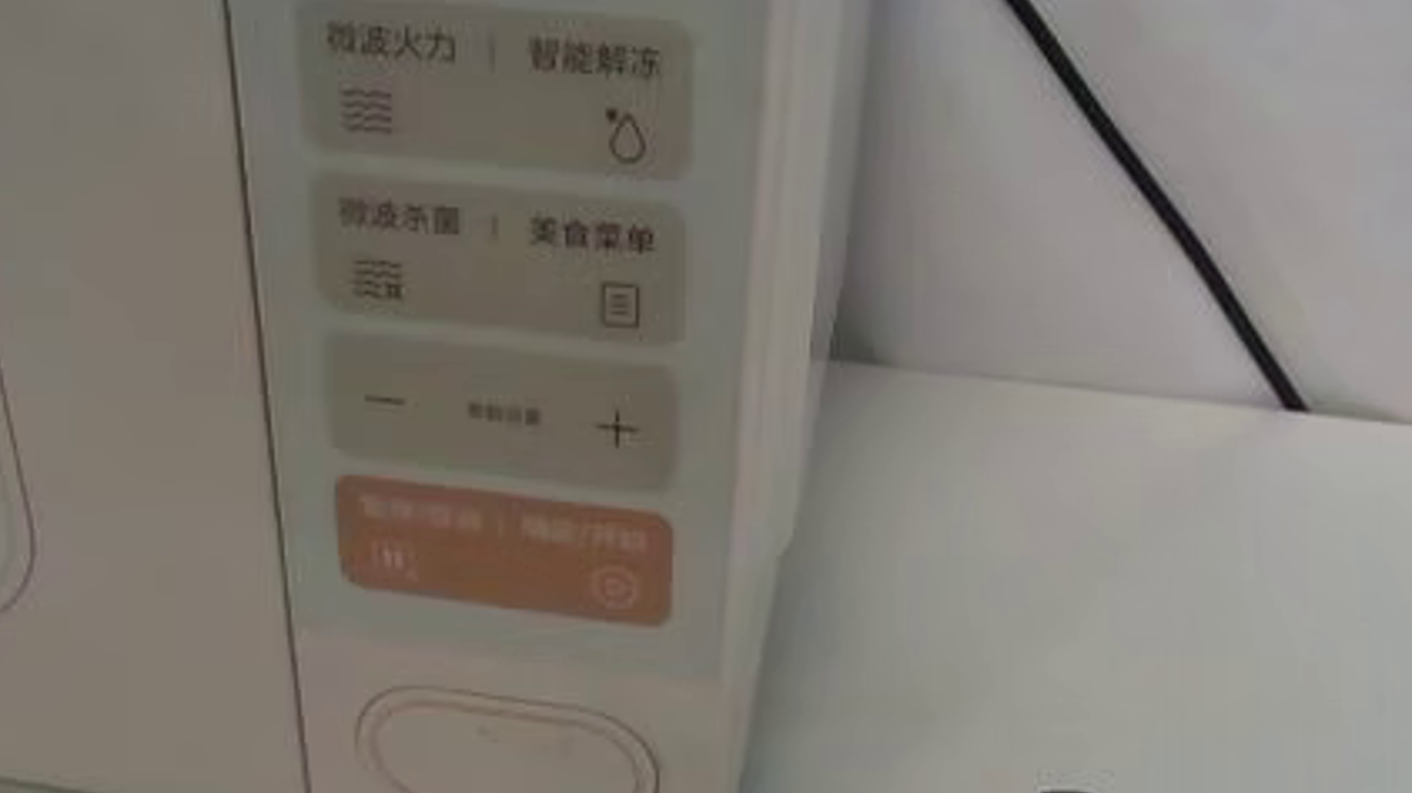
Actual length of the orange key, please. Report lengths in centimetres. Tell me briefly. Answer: Best guess, 5.7 cm.
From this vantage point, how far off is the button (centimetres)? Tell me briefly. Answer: Somewhere near 24.1 cm.
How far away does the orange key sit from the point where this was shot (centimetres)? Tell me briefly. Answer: Looks like 22.0 cm.
